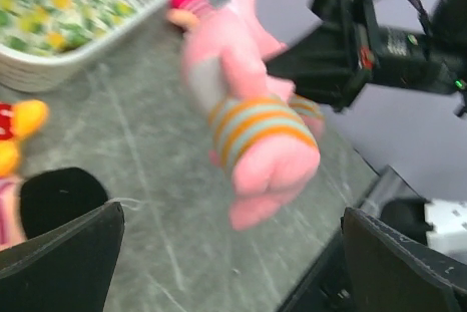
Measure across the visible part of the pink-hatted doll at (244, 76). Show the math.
Actual span ≈ 16.6 cm
Edges: (221, 5), (287, 203)
Span in the image = √((287 − 221)² + (203 − 5)²) = 209 px
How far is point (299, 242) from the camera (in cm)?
60.7
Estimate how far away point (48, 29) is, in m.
0.510
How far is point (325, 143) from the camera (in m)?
0.781
